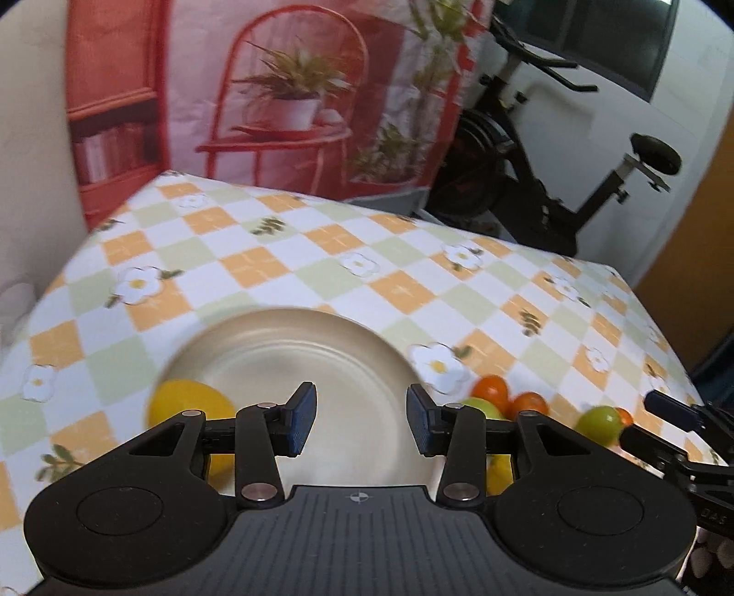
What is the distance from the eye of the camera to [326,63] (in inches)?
27.25

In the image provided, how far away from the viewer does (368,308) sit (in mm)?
336

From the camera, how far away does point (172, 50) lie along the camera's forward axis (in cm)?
44.1

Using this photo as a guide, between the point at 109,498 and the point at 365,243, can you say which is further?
the point at 365,243

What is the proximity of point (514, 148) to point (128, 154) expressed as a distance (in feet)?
4.150

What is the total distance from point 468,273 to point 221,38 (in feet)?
2.157

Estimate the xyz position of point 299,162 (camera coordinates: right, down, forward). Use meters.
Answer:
(-0.164, -0.399, 0.865)

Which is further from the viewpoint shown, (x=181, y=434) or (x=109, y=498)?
(x=181, y=434)

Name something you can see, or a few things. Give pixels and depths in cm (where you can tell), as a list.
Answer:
- beige plate (294, 339): 27.3 cm
- exercise bike (552, 217)

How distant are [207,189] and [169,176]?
90 mm

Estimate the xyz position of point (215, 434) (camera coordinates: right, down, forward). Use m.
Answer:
(-0.043, 0.037, 0.091)

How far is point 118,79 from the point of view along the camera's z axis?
0.406 m

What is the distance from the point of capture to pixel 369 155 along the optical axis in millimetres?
1025

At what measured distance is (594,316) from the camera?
424 millimetres

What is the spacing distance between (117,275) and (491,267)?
462 mm

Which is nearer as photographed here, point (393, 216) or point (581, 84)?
point (393, 216)

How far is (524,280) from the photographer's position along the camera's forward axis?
0.444 metres

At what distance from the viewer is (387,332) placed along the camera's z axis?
1.045ft
